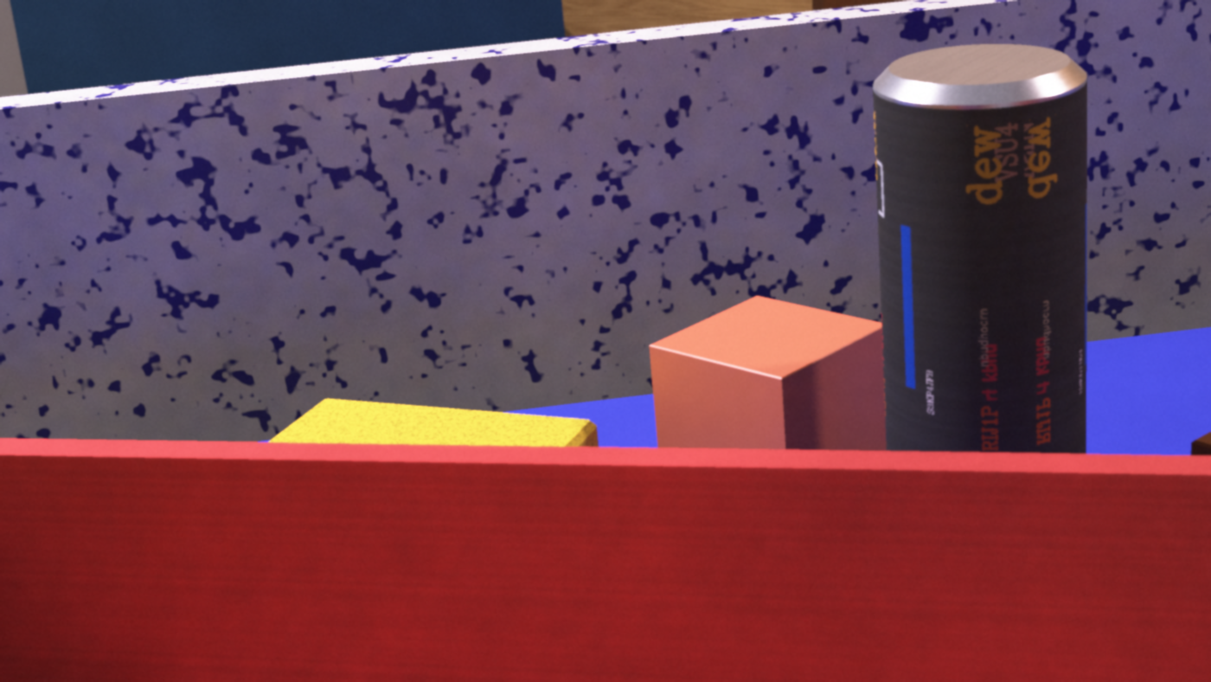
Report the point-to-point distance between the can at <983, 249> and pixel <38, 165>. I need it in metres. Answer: 0.366 m.
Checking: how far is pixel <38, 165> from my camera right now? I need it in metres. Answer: 0.682 m.
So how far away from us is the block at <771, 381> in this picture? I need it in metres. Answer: 0.524 m.
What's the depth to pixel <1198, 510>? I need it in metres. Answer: 0.387 m.
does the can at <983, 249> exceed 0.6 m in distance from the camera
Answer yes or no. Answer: No.
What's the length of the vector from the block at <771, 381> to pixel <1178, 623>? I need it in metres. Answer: 0.154 m.
